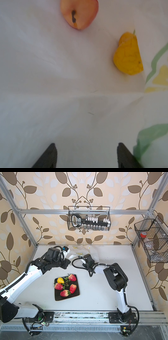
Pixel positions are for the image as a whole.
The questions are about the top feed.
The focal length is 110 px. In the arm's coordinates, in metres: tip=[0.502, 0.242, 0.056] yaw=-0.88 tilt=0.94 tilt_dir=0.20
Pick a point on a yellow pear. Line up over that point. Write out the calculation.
Yellow pear: at (127, 54)
Spot straight below the gripper: (67, 143)
Offset right in the image ≈ 0.087 m
Offset up in the image ≈ 0.128 m
Image right, in the arm's axes = (cos(yaw), sin(yaw)) = (cos(-0.88), sin(-0.88)) = (0.637, -0.771)
Image up, in the arm's axes = (-sin(yaw), cos(yaw)) = (0.771, 0.637)
Move = offset right × image right + offset up × image up = 0.087 × (0.637, -0.771) + 0.128 × (0.771, 0.637) = (0.154, 0.014) m
New position = tip + move = (0.502, 0.242) + (0.154, 0.014) = (0.656, 0.256) m
Distance to move = √(0.154² + 0.014²) = 0.155 m
Lined up before moving (within 0.02 m)? 0.155 ≥ 0.02, so no
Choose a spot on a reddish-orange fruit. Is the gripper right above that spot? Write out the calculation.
Reddish-orange fruit: at (79, 12)
Spot straight below the gripper: (67, 143)
Offset right in the image ≈ -0.003 m
Offset up in the image ≈ 0.166 m
Image right, in the arm's axes = (cos(yaw), sin(yaw)) = (cos(-0.88), sin(-0.88)) = (0.637, -0.771)
Image up, in the arm's axes = (-sin(yaw), cos(yaw)) = (0.771, 0.637)
Move = offset right × image right + offset up × image up = -0.003 × (0.637, -0.771) + 0.166 × (0.771, 0.637) = (0.126, 0.108) m
New position = tip + move = (0.502, 0.242) + (0.126, 0.108) = (0.628, 0.350) m
Distance to move = √(0.126² + 0.108²) = 0.166 m
Lined up (within 0.02 m)? 0.166 ≥ 0.02, so no
